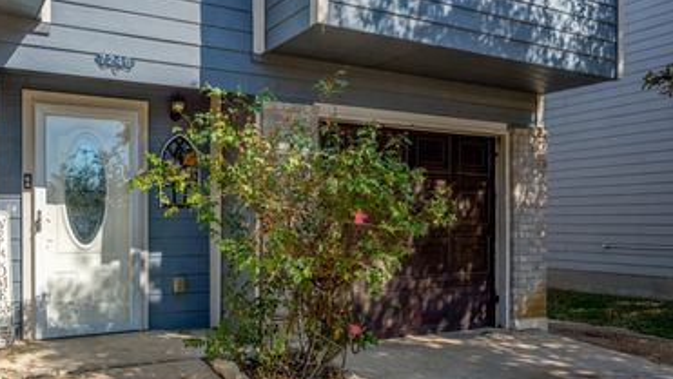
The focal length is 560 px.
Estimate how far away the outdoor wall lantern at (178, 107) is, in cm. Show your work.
Edges: (177, 94), (177, 121)
Real size ≈ 26.2 cm
Size in the image = 121 − 94 = 27 px
Distance = focal length × real size ÷ size in the image = 560 × 26.2 ÷ 27 = 543.4 cm
